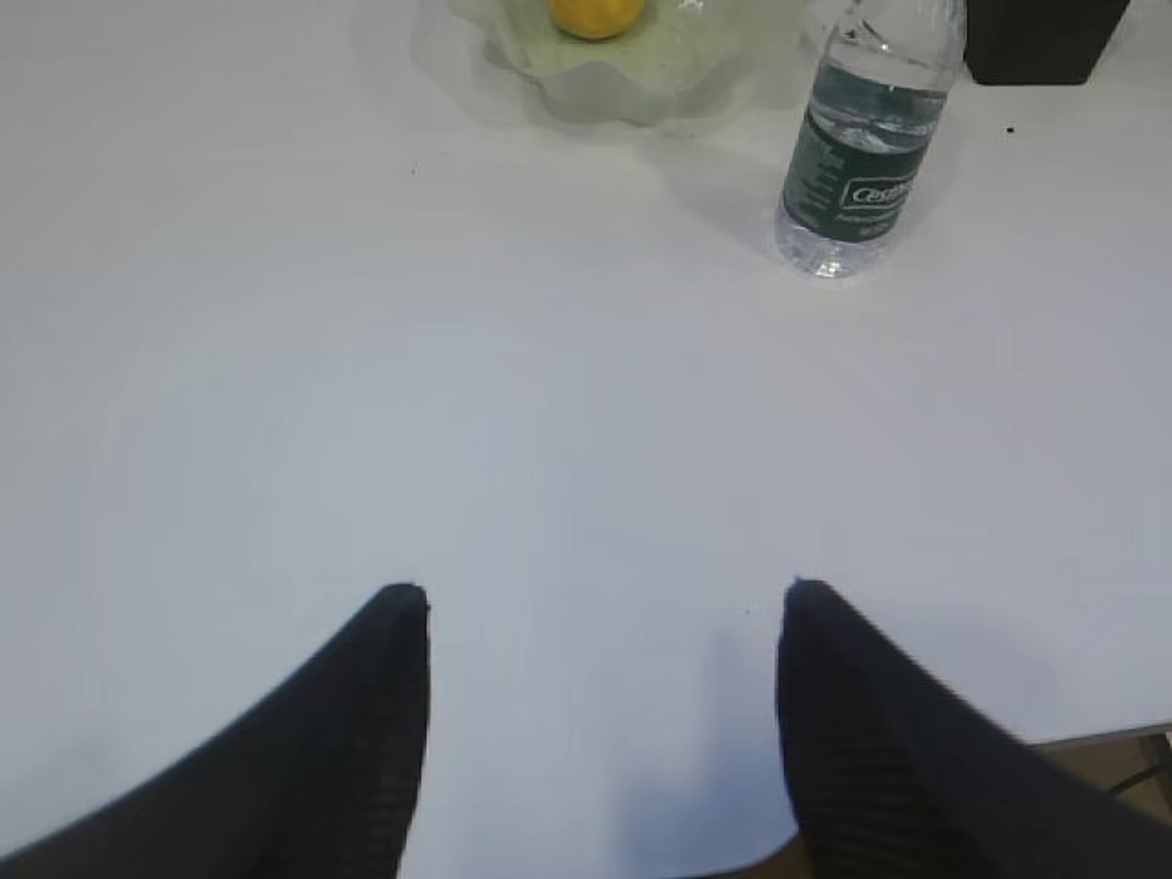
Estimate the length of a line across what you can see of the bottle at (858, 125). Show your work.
True size ≈ 5.7 cm
Edges: (805, 105), (925, 151)
Apparent size = √((925 − 805)² + (151 − 105)²) = 129 px
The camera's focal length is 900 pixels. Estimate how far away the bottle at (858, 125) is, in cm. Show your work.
Depth = focal length × true size ÷ apparent size = 900 × 5.7 ÷ 129 = 39.8 cm
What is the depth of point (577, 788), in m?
0.317
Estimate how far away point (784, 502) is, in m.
0.388
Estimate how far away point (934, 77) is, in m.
0.382
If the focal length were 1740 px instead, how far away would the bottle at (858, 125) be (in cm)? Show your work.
Depth = focal length × true size ÷ apparent size = 1740 × 5.7 ÷ 129 = 76.9 cm
